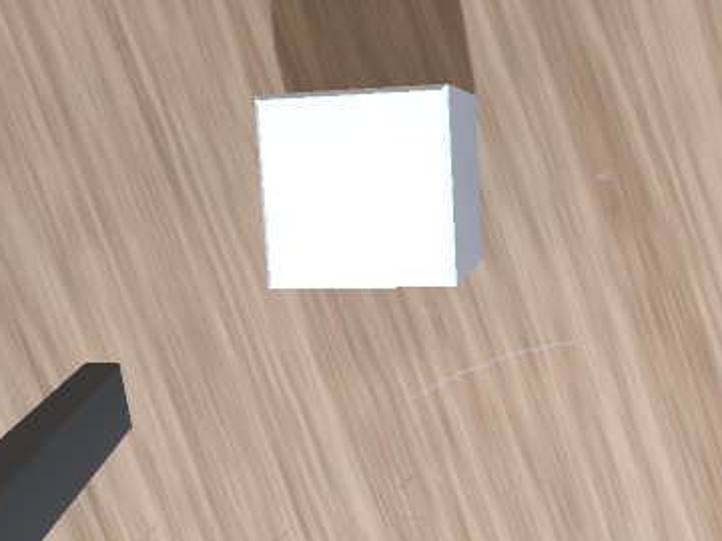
**Question:** Hey, which is nearer the camera, the block at pixel 370,187 or the surface at 117,177?
A: the surface at 117,177 B: the block at pixel 370,187
**Answer:** B

**Question:** Let me check the distance from the surface at 217,51 to the block at pixel 370,187.
A: 7.9 cm B: 4.1 cm
**Answer:** A

**Question:** The surface at 578,13 is it farther from camera than the surface at 11,111?
A: Yes B: No
**Answer:** B

**Question:** Give me the range from the camera to the surface at 217,51.
A: 6.8 cm B: 22.2 cm C: 40.0 cm D: 12.3 cm
**Answer:** B

**Question:** Give me the depth of the surface at 157,57.
A: 13.9 cm B: 22.8 cm C: 8.5 cm
**Answer:** B

**Question:** What depth would a depth sensor at the camera report for the surface at 438,329?
A: 21.6 cm B: 34.0 cm C: 53.5 cm
**Answer:** A

